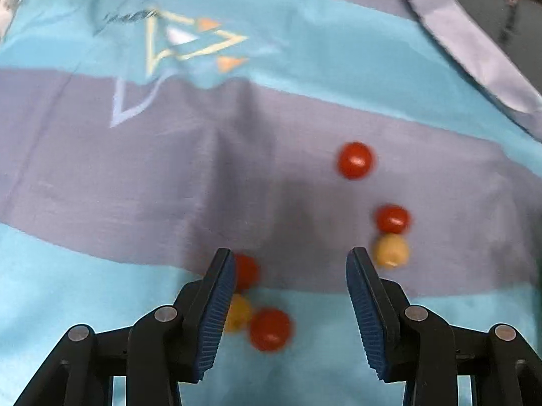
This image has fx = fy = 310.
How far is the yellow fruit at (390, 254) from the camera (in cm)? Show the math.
Real size: about 2.6 cm
Endpoints: (390, 233), (390, 269)
Size in the image = 269 - 233 = 36 px
Depth = focal length * real size / size in the image = 310 * 2.6 / 36 = 22.4 cm
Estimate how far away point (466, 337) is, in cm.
6.6
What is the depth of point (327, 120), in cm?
26.4
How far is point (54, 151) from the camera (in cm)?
19.9
